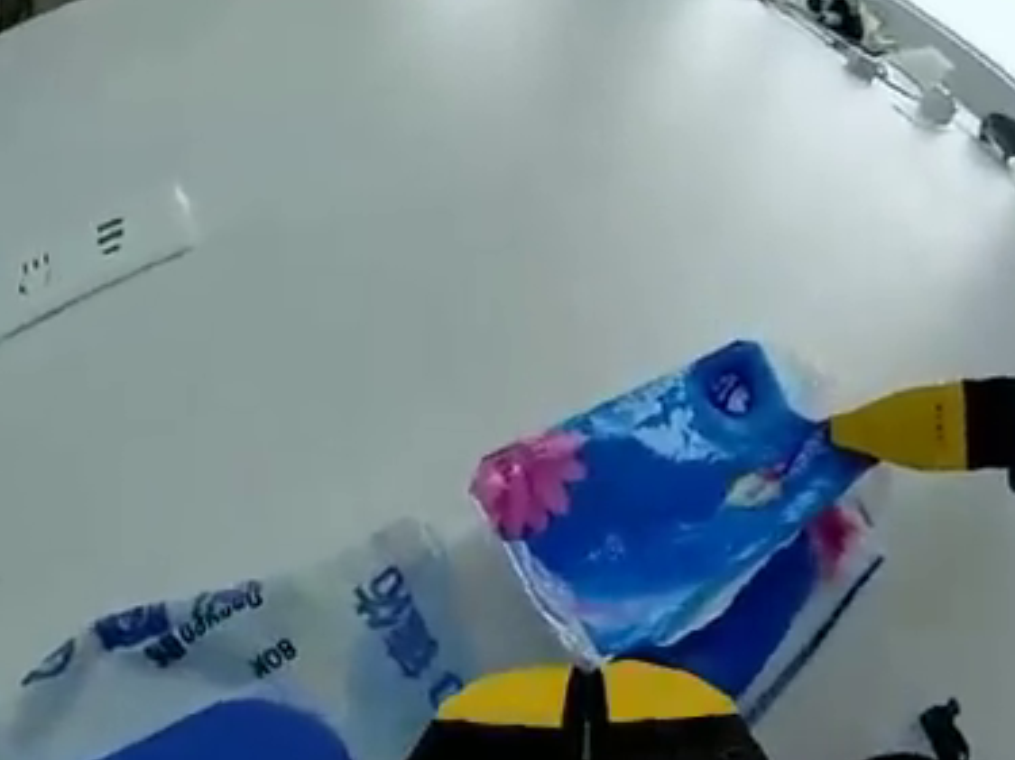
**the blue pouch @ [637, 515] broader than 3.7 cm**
yep

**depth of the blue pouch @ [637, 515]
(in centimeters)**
15.1 cm

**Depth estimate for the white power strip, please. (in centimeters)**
18.9 cm

